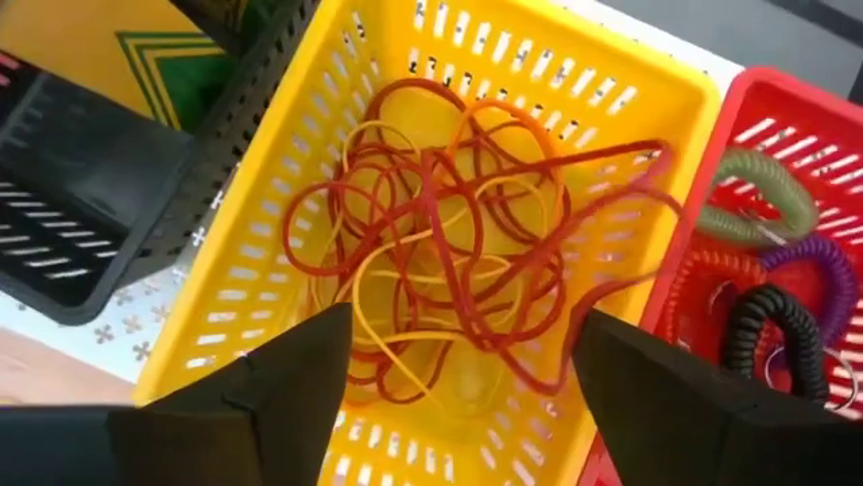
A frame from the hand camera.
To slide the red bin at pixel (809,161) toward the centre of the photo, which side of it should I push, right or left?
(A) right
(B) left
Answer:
A
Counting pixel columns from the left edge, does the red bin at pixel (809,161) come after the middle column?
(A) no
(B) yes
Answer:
B
